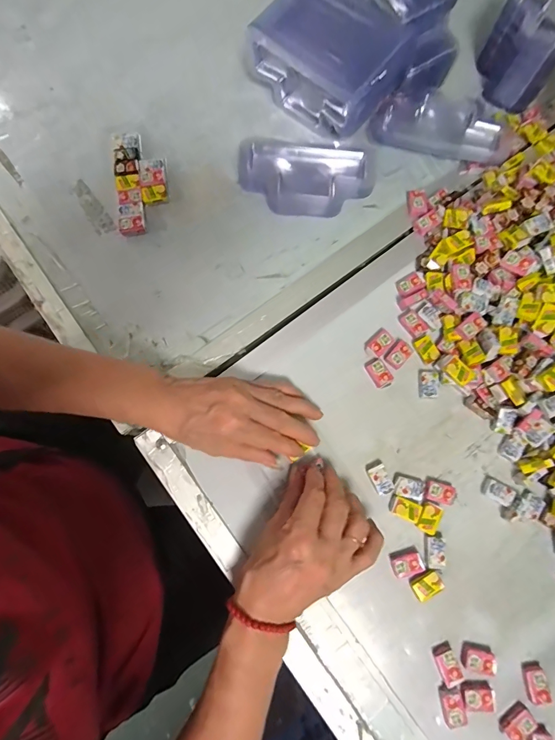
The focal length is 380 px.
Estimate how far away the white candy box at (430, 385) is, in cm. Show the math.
Edges: (429, 369), (429, 398)
True span ≈ 2.8 cm
Span in the image = 398 - 369 = 29 px
Depth = focal length × true span / span in the image = 380 × 2.8 / 29 = 36.7 cm
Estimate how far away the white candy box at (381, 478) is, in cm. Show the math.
Edges: (372, 463), (389, 496)
True span ≈ 3.4 cm
Span in the image = √((389 - 372)² + (496 - 463)²) = 37 px
Depth = focal length × true span / span in the image = 380 × 3.4 / 37 = 34.9 cm
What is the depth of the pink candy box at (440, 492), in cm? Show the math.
Edges: (424, 493), (456, 493)
True span ≈ 3.0 cm
Span in the image = 456 - 424 = 32 px
Depth = focal length × true span / span in the image = 380 × 3.0 / 32 = 35.6 cm
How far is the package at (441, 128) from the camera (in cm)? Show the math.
Edges: (376, 110), (516, 144)
True span ≈ 15.5 cm
Span in the image = √((516 - 376)² + (144 - 110)²) = 144 px
Depth = focal length × true span / span in the image = 380 × 15.5 / 144 = 40.9 cm
